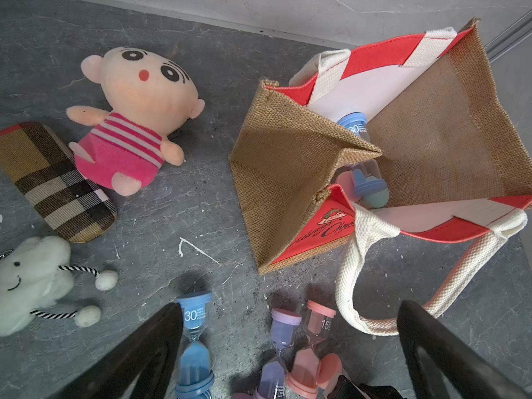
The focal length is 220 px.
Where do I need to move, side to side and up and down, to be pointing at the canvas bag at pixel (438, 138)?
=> 7.3 inches to the right and 0.7 inches up.
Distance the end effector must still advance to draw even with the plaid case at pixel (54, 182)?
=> 7.0 inches along the approach axis.
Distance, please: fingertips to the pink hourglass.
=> It's 11.0 inches.
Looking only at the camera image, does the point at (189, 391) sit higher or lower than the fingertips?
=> In the camera image, the point at (189, 391) appears lower than the fingertips.
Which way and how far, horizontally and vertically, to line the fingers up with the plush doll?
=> It needs 7.2 inches to the left and 2.2 inches up.
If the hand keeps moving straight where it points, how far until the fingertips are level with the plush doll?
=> Approximately 8.8 inches.
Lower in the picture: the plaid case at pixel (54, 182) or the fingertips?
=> In the picture, the fingertips appear lower than the plaid case at pixel (54, 182).
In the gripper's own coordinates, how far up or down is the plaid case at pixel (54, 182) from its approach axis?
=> The up/down offset of the plaid case at pixel (54, 182) from the tool axis, in the gripper frame, is 0.9 inches down.
